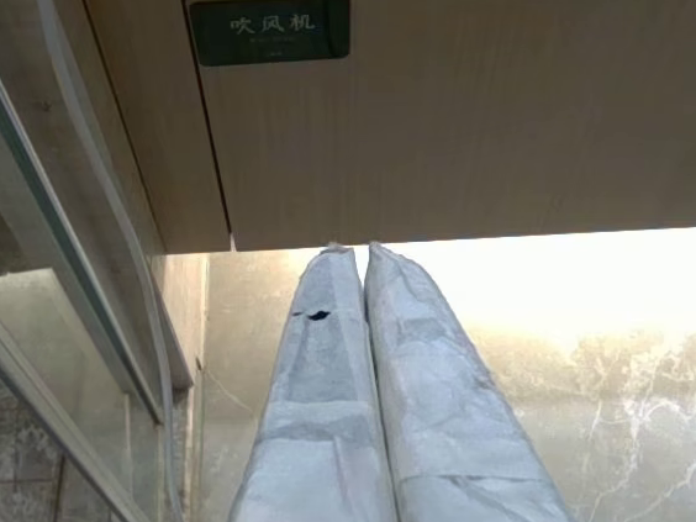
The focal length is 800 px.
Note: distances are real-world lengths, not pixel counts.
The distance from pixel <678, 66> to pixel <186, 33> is 33.2 centimetres.
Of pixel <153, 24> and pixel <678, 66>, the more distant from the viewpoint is pixel <678, 66>.
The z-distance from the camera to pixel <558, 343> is 88.6 centimetres.
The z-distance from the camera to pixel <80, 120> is 49.3 centimetres.
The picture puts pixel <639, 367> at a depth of 87.3 centimetres.
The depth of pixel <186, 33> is 51.0 centimetres.
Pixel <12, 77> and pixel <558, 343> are 64.3 centimetres apart.
